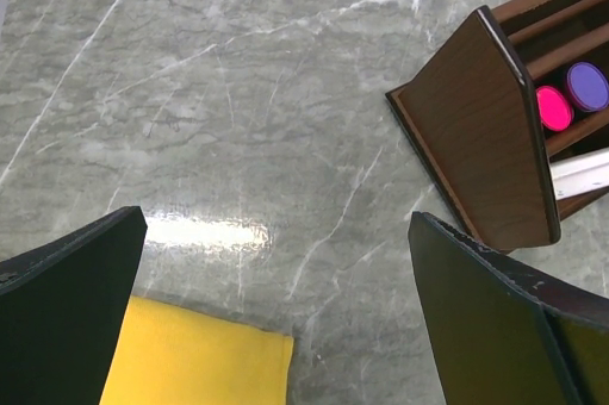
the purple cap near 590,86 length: 1 inch
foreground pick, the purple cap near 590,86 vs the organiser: The purple cap
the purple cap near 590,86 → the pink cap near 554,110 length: 1 inch
